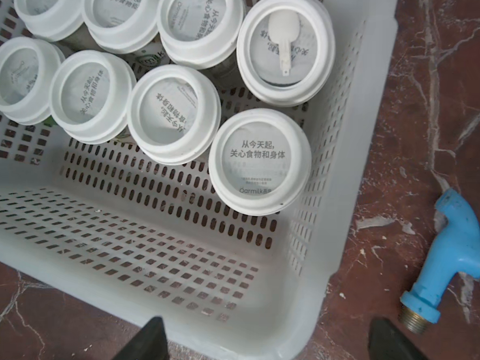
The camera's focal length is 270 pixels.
whats the distance gripper tips -> the yogurt jar at (x=260, y=162)
~11.7 cm
whats the distance gripper tips -> the white perforated plastic basket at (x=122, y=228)
~20.8 cm
